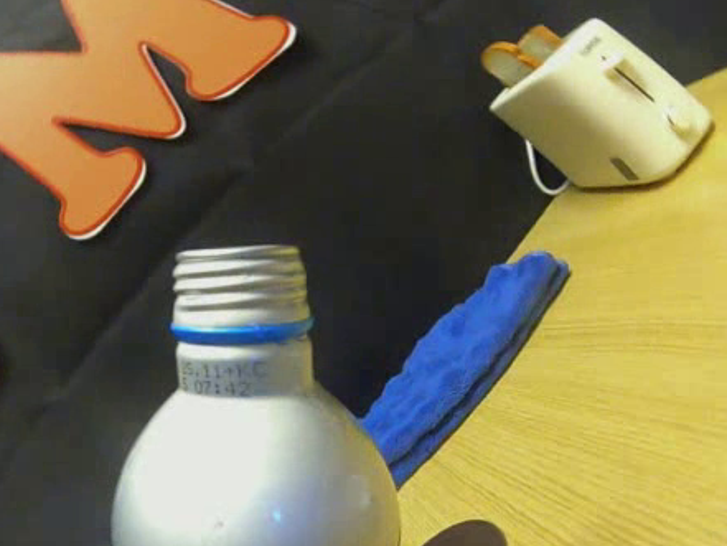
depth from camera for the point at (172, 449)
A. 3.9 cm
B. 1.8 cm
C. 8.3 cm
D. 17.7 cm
C
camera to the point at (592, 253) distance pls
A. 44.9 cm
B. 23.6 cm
A
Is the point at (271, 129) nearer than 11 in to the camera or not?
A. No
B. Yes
A
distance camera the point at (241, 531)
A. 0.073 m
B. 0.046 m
A
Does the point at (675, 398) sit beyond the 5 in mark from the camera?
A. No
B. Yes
B
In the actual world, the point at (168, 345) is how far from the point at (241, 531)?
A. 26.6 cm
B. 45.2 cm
B
